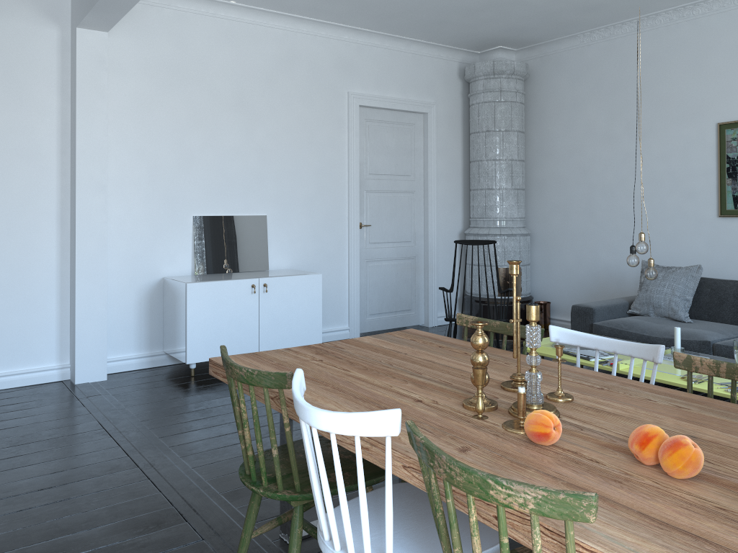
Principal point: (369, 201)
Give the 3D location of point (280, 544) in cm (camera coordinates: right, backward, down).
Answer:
(-34, -243, 132)

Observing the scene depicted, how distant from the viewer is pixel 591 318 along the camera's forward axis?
5189 millimetres

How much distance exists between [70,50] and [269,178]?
193cm

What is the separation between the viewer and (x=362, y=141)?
6541mm

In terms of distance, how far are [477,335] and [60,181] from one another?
4.04 meters

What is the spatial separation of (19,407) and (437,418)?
3.55 m

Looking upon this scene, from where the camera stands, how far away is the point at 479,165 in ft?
22.8

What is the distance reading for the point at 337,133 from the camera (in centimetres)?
630

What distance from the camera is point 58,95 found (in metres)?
4.82

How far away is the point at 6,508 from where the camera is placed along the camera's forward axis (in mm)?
2738

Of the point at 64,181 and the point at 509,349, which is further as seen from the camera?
the point at 509,349

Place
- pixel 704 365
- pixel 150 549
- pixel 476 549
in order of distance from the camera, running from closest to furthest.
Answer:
pixel 476 549 < pixel 704 365 < pixel 150 549

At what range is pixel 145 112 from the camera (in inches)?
205

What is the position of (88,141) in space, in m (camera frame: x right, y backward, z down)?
(-2.11, -4.76, -0.45)

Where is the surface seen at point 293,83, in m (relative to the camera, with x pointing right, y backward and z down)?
(-0.71, -6.02, -1.11)

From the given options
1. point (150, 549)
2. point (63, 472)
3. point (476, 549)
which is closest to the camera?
point (476, 549)

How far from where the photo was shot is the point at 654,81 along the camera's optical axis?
19.6 feet

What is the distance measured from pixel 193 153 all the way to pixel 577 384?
4.14 m

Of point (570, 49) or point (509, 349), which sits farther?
point (570, 49)

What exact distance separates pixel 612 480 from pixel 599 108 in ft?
18.5

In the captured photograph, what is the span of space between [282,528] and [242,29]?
4374mm

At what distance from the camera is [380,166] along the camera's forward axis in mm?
6677

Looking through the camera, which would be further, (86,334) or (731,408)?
(86,334)
